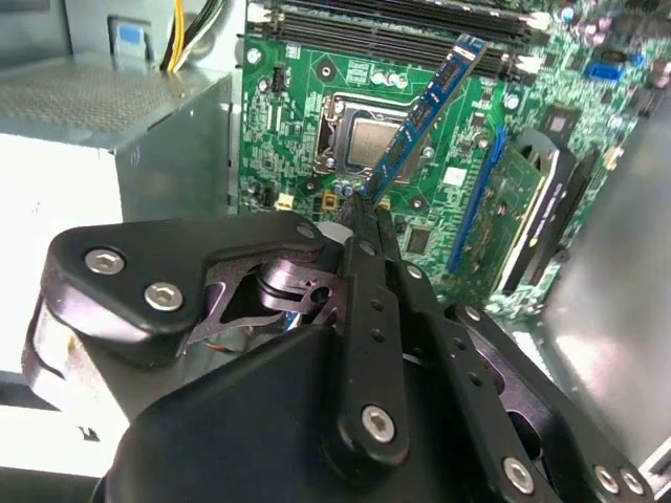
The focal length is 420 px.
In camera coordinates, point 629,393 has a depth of 23 centimeters.
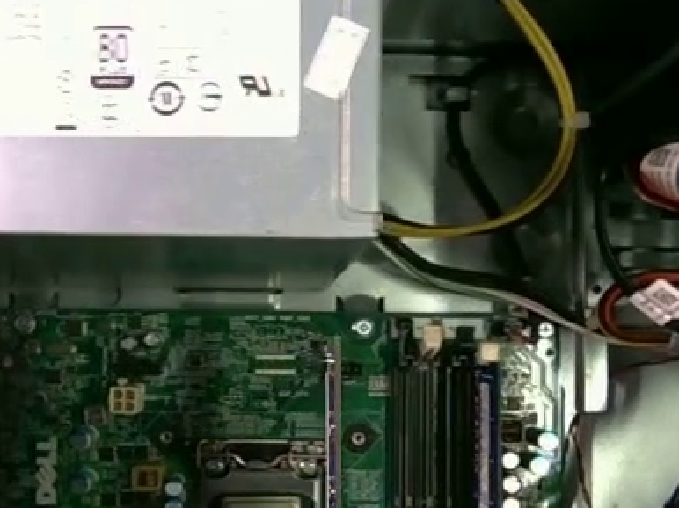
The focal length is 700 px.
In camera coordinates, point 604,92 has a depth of 30 centimeters.
